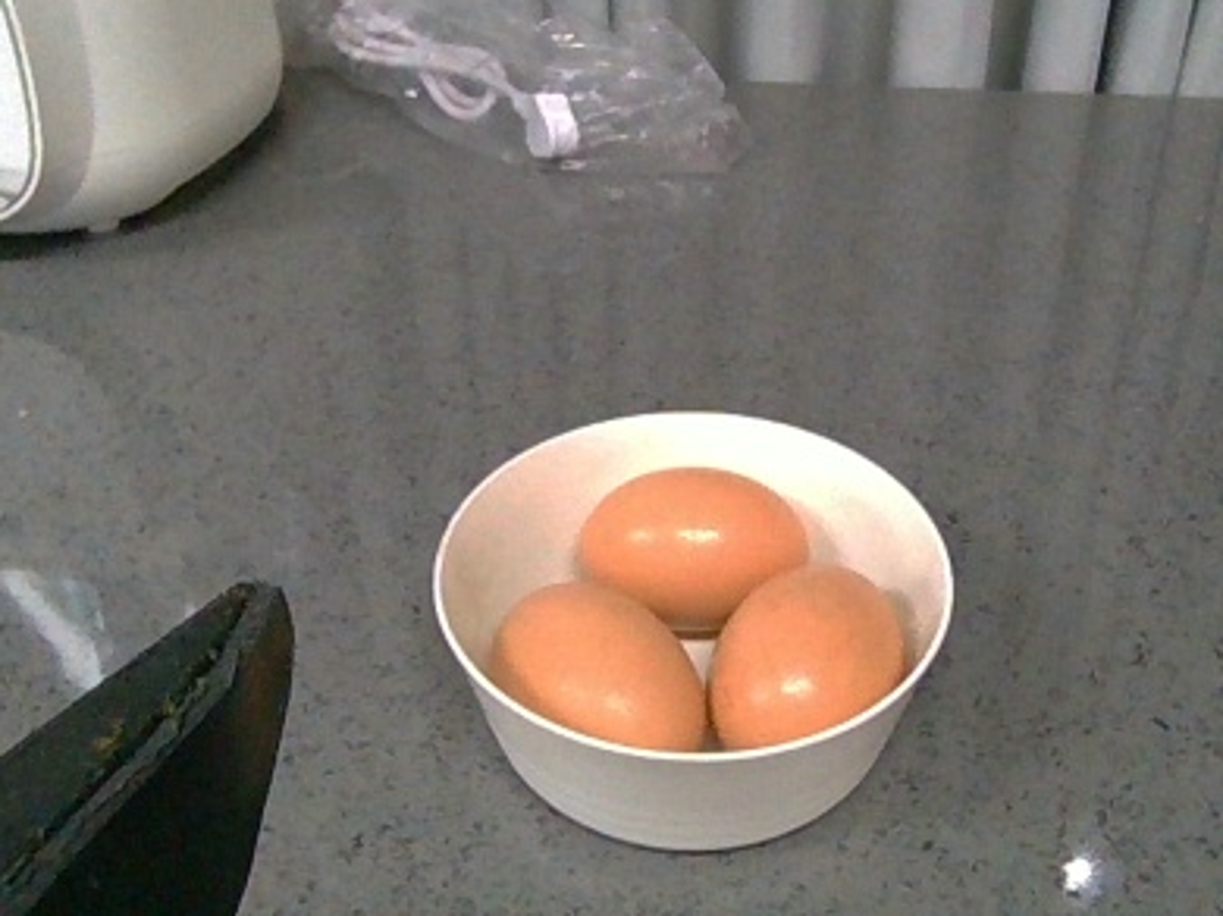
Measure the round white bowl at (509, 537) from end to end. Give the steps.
Actual size ≈ 11.4 cm
Opposite edges: (490, 727), (920, 506)
Size in pixels = √((920 - 490)² + (727 - 506)²) = 483 px
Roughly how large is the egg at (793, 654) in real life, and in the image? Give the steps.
Actual size ≈ 4.4 cm
Opposite edges: (710, 683), (897, 620)
Size in pixels = √((897 - 710)² + (683 - 620)²) = 197 px
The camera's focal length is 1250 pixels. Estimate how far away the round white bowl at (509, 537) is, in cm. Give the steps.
Distance = focal length · actual size / size in pixels = 1250 · 11.4 / 483 = 29.5 cm
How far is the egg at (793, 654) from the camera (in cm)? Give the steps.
Distance = focal length · actual size / size in pixels = 1250 · 4.4 / 197 = 27.9 cm
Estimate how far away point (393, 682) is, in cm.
31.9
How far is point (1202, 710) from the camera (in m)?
0.313
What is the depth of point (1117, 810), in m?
0.286
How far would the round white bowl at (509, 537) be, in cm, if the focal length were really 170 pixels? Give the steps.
Distance = focal length · actual size / size in pixels = 170 · 11.4 / 483 = 4.0 cm
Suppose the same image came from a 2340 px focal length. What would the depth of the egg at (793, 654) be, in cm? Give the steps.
Distance = focal length · actual size / size in pixels = 2340 · 4.4 / 197 = 52.3 cm
